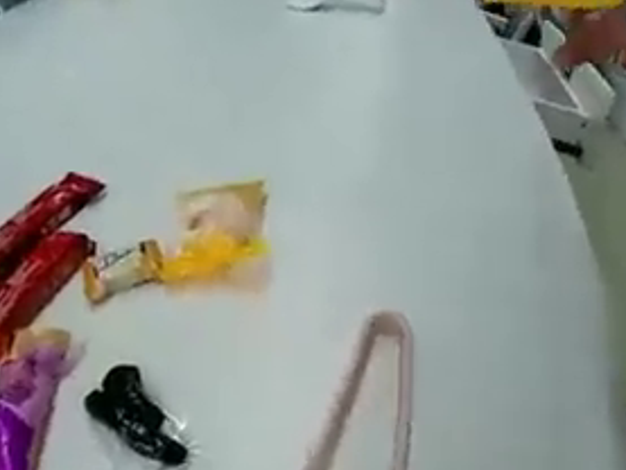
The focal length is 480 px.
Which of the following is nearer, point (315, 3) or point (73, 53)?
point (73, 53)

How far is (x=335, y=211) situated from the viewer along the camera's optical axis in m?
0.268

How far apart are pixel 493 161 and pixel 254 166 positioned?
0.164 metres

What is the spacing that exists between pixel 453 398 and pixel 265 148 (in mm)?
207

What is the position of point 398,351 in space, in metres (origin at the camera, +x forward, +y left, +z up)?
(0.197, -0.037, -0.048)

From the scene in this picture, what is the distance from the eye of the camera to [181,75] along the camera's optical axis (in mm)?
436

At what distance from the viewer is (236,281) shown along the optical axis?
8.91 inches

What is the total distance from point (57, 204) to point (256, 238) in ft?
0.431

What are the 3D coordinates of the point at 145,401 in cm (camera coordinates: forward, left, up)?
(17.0, 6.6, -6.3)

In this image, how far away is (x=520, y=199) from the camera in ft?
0.945

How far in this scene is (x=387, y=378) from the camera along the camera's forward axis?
0.612ft

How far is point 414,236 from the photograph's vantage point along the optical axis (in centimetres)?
25.4

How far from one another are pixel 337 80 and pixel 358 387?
0.308 metres

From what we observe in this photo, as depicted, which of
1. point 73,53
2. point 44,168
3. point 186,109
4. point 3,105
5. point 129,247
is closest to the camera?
point 129,247

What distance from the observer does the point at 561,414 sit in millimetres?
175

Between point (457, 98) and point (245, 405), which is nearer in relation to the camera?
point (245, 405)

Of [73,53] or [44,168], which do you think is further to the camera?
[73,53]

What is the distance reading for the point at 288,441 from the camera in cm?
16.4

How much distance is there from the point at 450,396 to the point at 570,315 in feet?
0.291

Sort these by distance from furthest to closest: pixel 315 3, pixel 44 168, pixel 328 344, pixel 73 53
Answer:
pixel 315 3, pixel 73 53, pixel 44 168, pixel 328 344

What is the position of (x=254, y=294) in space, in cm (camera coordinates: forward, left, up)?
(22.0, 2.7, -2.8)

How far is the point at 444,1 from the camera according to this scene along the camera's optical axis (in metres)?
0.735

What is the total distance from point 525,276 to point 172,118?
10.93 inches
